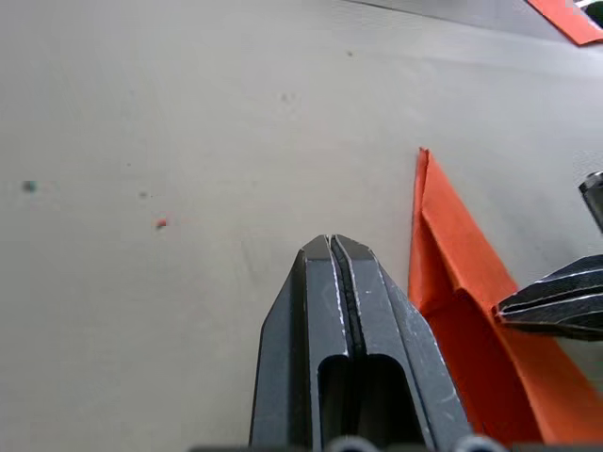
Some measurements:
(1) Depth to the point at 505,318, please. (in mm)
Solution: Around 130 mm
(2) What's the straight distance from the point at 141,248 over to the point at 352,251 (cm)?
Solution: Around 6.6 cm
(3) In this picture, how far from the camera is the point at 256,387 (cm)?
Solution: Around 5.7 cm
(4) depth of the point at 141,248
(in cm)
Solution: Around 11.1 cm
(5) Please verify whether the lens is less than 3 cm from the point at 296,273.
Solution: Nope
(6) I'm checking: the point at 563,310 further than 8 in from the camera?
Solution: Nope
